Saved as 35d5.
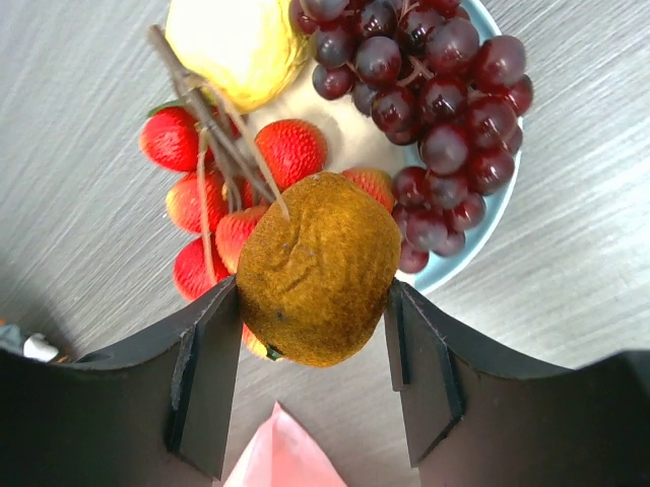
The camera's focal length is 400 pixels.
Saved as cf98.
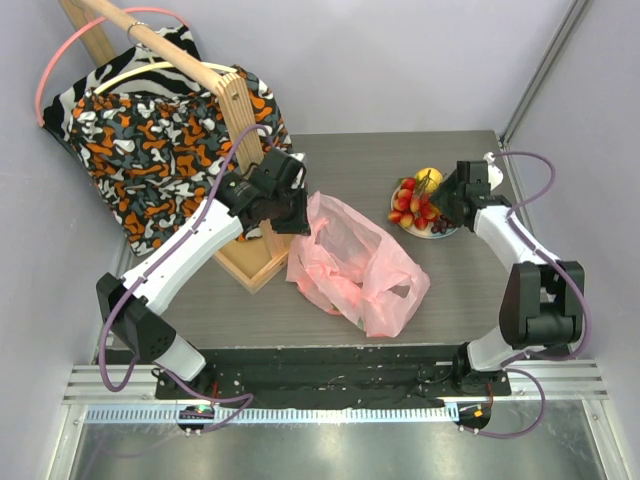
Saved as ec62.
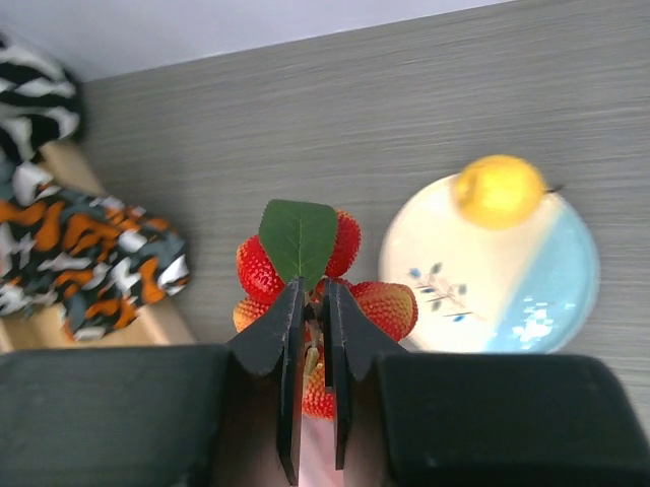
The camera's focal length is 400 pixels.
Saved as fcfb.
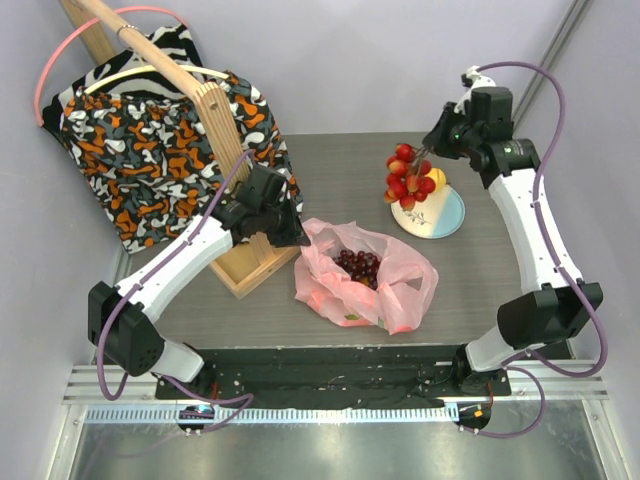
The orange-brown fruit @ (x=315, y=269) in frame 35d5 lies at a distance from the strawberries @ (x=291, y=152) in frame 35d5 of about 9.6 cm.
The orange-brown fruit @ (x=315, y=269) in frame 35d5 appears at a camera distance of 12.4 cm.
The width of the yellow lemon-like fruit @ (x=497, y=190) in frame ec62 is 7.3 cm.
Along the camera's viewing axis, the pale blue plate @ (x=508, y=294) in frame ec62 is 40.4 cm out.
